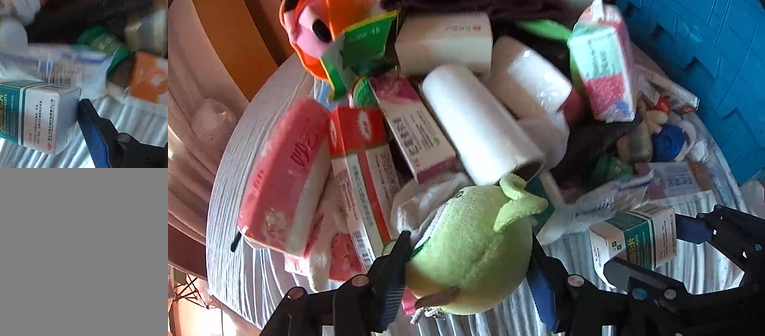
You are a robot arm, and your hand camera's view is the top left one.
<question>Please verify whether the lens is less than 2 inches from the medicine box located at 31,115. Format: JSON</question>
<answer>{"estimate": false}</answer>
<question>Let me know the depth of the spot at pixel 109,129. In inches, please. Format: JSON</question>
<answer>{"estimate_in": 3.5}</answer>
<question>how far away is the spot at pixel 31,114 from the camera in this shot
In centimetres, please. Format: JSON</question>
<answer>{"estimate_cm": 9.3}</answer>
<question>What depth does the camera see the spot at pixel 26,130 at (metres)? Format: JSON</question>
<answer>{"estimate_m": 0.095}</answer>
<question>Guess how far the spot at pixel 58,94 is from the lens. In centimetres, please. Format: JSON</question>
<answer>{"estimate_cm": 8.9}</answer>
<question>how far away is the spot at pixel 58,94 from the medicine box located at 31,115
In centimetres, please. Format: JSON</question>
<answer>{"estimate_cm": 1.9}</answer>
